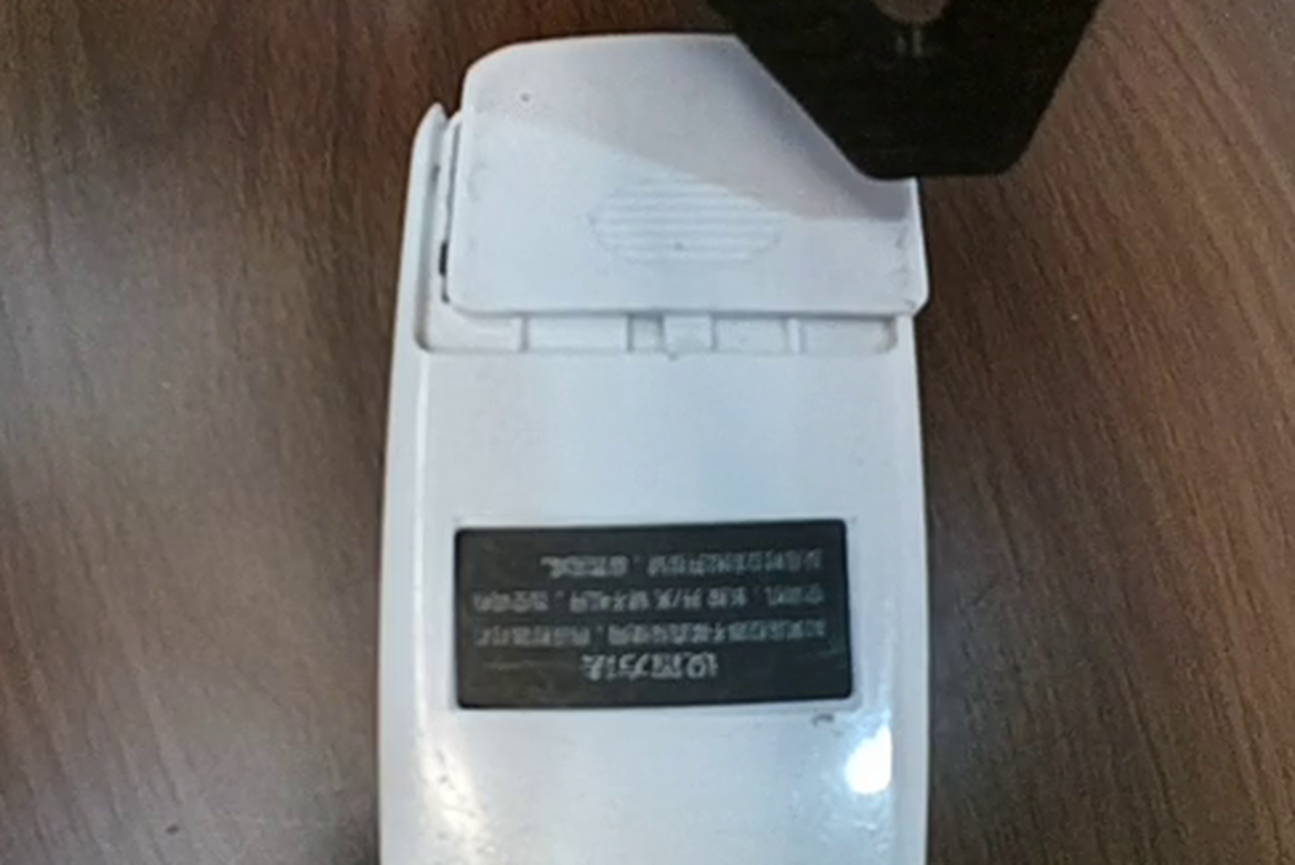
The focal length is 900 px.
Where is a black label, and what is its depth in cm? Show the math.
Location: (642, 616)
Endpoints: (455, 621), (846, 610)
Size in pixels = √((846 - 455)² + (621 - 610)²) = 391 px
True size ≈ 3.6 cm
Distance from the camera = focal length · true size / size in pixels = 900 · 3.6 / 391 = 8.3 cm
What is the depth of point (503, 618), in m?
0.08
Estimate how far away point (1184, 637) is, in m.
0.11
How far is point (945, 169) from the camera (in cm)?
7.5
